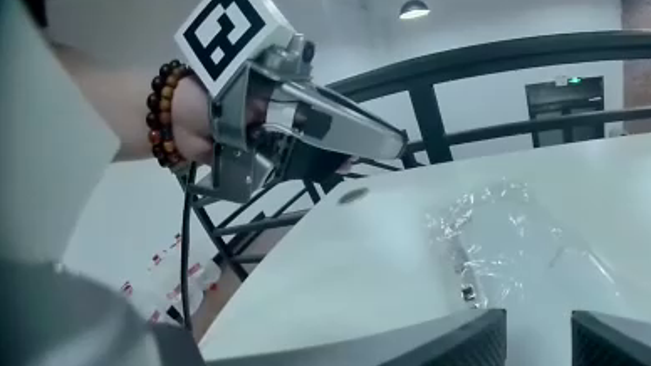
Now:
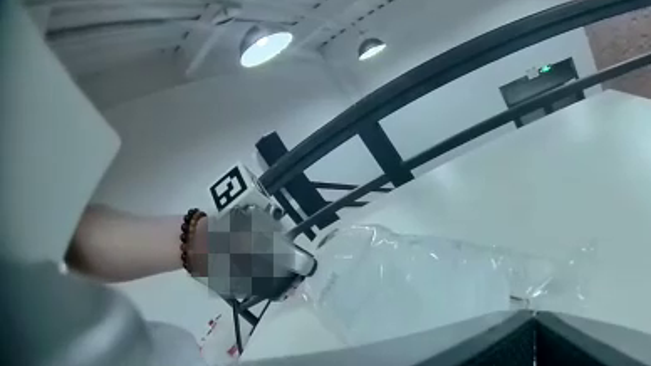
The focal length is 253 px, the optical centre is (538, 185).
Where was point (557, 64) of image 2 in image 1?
[587, 79]
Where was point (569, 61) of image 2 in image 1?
[600, 79]
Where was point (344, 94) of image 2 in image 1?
[374, 49]
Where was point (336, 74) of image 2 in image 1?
[372, 26]
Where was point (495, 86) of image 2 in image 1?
[523, 83]
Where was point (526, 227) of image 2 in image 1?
out of view
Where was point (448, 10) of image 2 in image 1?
out of view
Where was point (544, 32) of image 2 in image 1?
[634, 52]
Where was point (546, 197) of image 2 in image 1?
out of view
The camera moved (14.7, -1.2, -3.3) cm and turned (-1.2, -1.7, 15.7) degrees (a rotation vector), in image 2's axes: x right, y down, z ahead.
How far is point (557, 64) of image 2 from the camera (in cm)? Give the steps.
Match in image 1: (587, 79)
Lens distortion: too large to triangulate
Estimated depth ≈ 572.2 cm
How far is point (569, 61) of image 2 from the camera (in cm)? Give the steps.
Match in image 1: (600, 79)
Lens distortion: too large to triangulate
Estimated depth ≈ 571.2 cm
